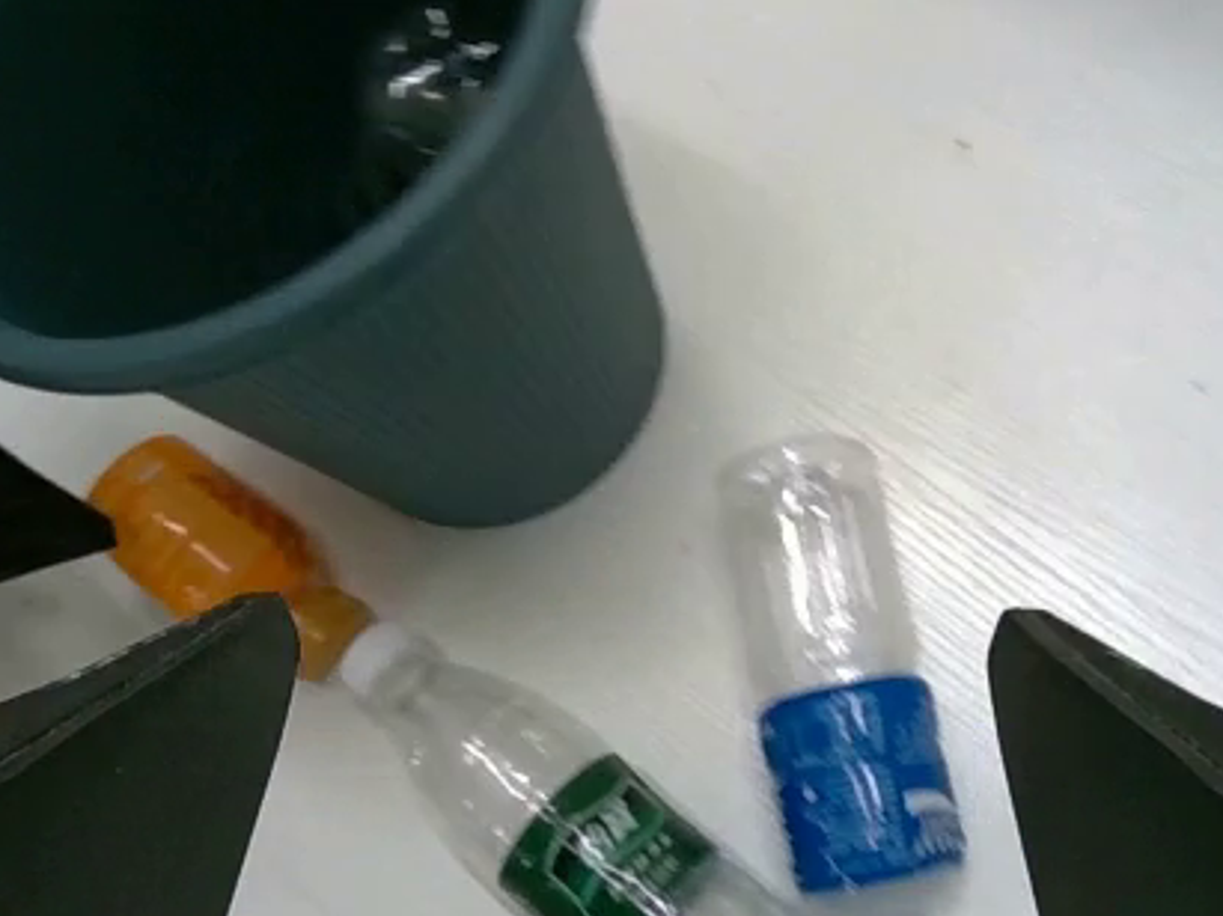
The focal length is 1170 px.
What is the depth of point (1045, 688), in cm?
12.9
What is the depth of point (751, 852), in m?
0.458
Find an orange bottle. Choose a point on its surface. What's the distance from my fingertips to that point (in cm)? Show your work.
Where the fingertips would meet: pixel (638, 638), depth ≈ 14.9 cm
Orange bottle: pixel (200, 542), depth ≈ 49.2 cm
Ahead = object depth - fingertip depth = 49.2 - 14.9 = 34.3 cm
Right of the fingertips ≈ -20.0 cm
Down from the fingertips ≈ -0.2 cm
Total distance = √(ahead² + right² + down²) = √(34.3² + (-20.0)² + (-0.2)²) = 39.7 cm
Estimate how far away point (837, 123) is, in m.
0.554
